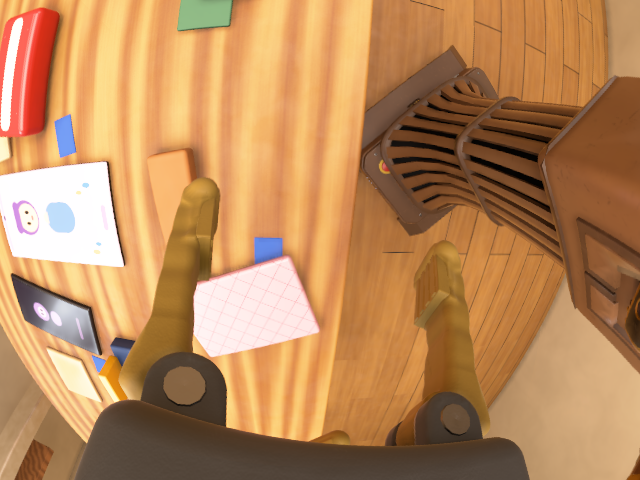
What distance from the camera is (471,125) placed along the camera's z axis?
492mm

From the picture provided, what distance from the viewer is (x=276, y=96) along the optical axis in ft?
0.896

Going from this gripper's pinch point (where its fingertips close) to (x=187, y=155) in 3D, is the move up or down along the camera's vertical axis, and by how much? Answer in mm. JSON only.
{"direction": "up", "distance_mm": 84}

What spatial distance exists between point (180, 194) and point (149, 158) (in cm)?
5.3

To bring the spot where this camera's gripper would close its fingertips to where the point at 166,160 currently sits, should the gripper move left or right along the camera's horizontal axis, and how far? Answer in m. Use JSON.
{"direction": "left", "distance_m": 0.162}

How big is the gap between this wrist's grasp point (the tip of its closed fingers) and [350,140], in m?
0.196

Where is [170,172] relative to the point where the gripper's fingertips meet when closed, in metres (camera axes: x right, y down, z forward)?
(-0.159, -0.068, 0.134)

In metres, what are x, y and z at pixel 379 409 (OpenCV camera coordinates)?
(0.390, 1.112, 1.647)

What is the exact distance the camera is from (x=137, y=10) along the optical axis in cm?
20.8

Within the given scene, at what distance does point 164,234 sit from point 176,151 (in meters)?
0.096

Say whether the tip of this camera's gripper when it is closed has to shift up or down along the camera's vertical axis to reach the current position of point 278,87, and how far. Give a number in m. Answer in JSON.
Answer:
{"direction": "up", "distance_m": 0.155}

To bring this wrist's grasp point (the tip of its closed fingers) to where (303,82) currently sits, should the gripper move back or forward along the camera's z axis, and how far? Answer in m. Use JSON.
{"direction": "forward", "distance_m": 0.133}

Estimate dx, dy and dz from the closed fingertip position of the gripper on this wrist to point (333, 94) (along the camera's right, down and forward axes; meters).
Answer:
(0.012, -0.149, 0.141)

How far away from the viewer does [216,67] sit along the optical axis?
0.253m

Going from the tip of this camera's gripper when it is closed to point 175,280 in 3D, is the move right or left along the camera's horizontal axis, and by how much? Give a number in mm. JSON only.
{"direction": "left", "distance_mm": 44}

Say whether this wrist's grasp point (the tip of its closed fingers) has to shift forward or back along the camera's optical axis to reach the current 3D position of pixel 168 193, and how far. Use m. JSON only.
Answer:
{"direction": "forward", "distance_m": 0.143}

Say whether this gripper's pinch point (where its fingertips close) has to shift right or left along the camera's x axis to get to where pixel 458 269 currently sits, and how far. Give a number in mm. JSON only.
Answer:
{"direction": "right", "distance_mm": 61}

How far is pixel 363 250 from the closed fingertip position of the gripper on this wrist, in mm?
1028

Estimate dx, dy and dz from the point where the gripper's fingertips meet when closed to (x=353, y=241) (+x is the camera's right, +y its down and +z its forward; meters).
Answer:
(0.129, 0.009, 0.992)

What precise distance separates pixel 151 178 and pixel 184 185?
4.1cm
